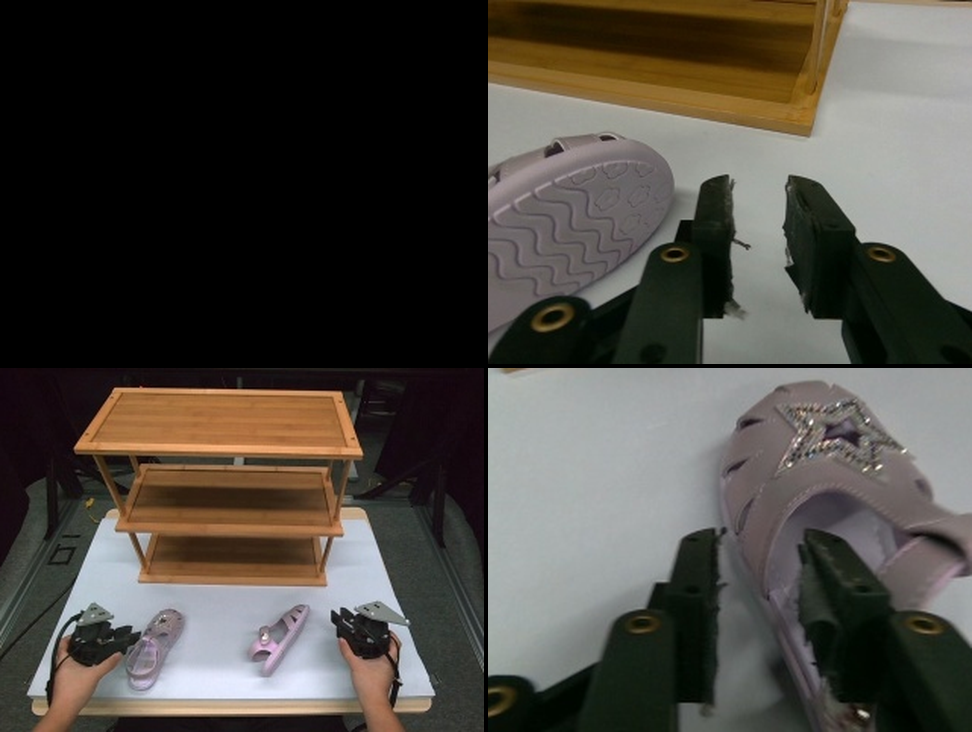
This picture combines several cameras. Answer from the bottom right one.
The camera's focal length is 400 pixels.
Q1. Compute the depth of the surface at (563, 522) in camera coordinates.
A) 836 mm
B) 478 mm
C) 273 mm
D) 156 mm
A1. D)

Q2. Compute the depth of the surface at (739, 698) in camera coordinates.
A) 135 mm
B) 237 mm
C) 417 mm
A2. A)

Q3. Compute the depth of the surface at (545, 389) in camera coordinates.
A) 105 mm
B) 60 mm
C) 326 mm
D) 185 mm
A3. D)

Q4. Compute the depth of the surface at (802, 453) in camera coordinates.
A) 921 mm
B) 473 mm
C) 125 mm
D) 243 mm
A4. C)

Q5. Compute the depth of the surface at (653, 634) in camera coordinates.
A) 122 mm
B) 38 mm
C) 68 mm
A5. C)

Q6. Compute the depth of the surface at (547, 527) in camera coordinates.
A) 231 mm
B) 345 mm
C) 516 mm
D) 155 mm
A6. D)

